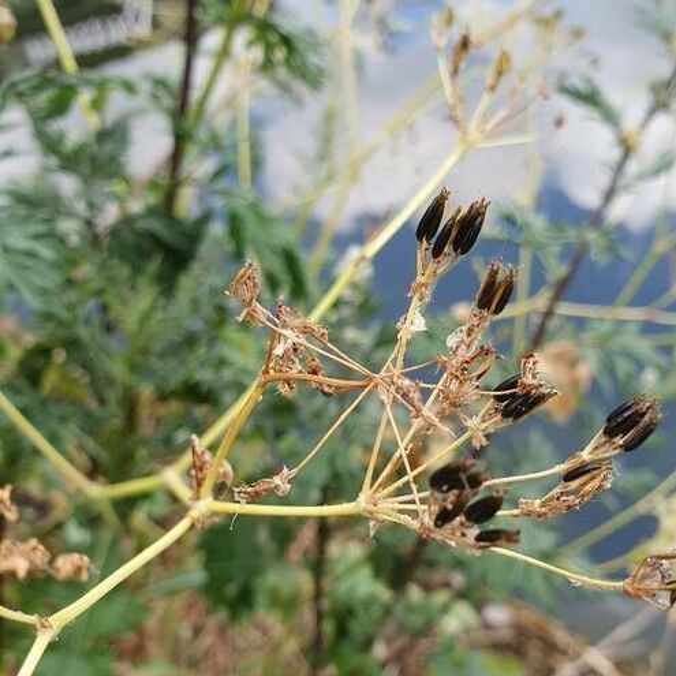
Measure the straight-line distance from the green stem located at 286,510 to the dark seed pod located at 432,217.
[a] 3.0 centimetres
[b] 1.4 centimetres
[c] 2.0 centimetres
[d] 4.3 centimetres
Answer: d
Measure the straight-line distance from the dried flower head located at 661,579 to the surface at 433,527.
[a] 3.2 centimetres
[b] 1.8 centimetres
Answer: a
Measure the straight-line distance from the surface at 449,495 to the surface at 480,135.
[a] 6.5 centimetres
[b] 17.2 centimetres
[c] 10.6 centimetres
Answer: c
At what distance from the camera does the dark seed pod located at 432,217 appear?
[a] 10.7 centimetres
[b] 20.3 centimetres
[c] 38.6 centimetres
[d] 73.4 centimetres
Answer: b
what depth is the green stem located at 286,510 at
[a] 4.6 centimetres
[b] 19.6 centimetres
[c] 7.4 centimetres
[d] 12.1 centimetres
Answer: b
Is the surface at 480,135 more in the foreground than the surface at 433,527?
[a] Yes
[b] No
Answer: b
